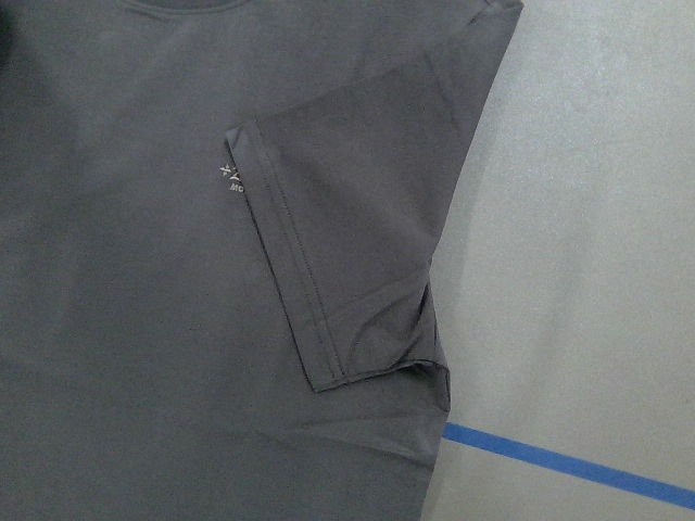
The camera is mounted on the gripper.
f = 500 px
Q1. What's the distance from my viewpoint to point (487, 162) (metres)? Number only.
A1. 0.308

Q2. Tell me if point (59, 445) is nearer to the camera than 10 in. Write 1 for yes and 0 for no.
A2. 0

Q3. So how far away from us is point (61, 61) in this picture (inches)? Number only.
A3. 13.8

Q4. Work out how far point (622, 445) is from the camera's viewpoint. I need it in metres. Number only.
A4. 0.283

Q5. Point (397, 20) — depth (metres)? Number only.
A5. 0.323

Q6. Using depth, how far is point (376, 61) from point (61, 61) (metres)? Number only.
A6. 0.221

